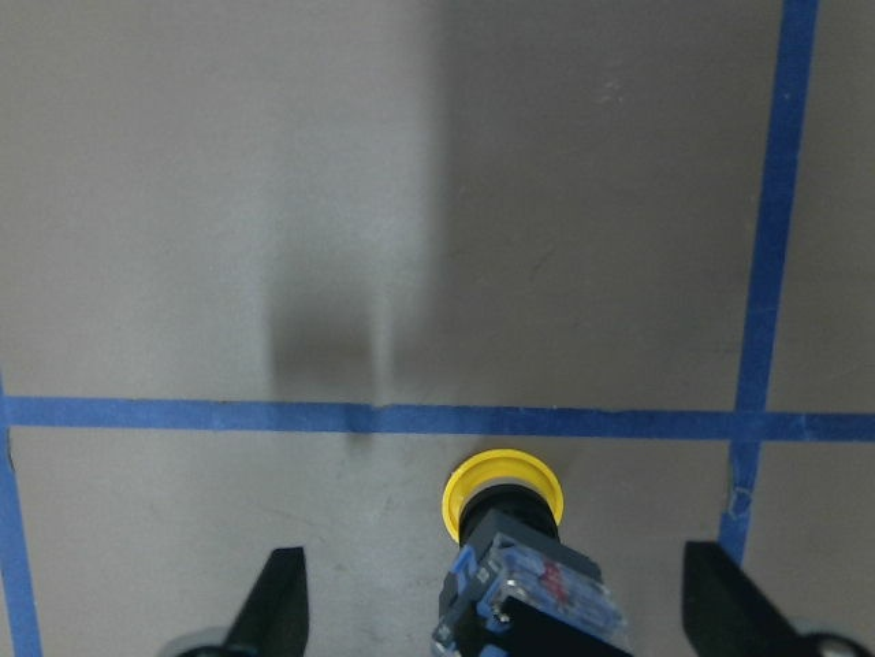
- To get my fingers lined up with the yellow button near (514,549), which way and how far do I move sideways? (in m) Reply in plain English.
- The lateral move that lines the hand up with the yellow button near (514,549) is 0.005 m to the right.
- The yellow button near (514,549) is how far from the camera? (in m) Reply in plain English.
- The distance between the lens and the yellow button near (514,549) is 0.151 m.
